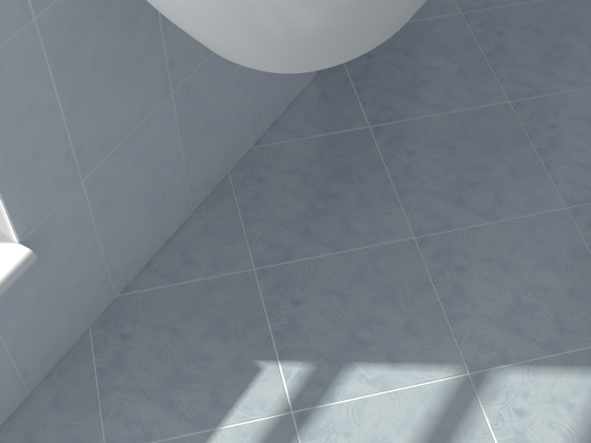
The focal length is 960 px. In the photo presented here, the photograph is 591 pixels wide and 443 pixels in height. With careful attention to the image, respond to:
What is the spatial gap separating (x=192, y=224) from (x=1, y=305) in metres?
0.52

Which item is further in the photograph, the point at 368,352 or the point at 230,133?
the point at 230,133

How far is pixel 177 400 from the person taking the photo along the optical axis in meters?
1.71

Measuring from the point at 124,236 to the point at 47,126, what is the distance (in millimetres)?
372

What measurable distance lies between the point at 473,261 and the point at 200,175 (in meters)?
0.58

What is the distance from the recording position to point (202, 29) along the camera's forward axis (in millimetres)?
1223

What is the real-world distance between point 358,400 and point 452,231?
446 mm

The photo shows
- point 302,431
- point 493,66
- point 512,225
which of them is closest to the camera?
point 302,431

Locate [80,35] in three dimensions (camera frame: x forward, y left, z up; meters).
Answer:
(1.46, 0.32, 0.28)

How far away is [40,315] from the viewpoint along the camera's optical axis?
65.3 inches

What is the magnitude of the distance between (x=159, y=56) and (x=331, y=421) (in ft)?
2.31

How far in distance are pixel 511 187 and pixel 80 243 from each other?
0.91 metres

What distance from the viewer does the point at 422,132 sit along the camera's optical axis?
2.15 metres

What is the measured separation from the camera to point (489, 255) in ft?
6.28

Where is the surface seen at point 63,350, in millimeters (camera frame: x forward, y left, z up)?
(1770, 431, -240)

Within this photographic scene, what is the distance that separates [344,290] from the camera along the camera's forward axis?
1866 mm

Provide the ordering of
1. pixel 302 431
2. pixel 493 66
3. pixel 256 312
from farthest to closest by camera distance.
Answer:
pixel 493 66 > pixel 256 312 > pixel 302 431

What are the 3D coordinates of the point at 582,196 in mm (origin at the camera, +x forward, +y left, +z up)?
(2012, -606, 52)

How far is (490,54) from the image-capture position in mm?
2313

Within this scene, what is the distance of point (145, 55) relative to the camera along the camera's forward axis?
5.34ft

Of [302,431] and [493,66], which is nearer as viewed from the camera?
[302,431]

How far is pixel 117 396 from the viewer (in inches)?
67.8

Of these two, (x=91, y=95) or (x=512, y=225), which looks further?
(x=512, y=225)
